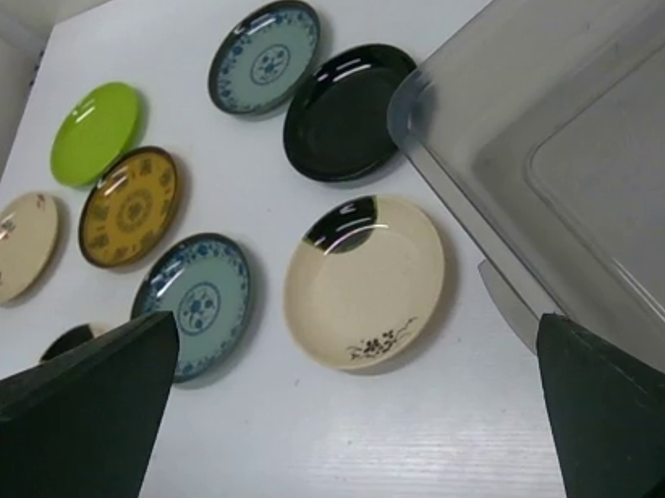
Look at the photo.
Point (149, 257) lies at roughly 69.6cm from the camera.
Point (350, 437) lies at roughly 49.1cm from the camera.
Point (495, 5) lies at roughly 45.7cm from the camera.
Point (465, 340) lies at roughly 47.0cm from the camera.
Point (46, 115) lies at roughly 93.5cm from the camera.
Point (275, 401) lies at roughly 54.0cm from the camera.
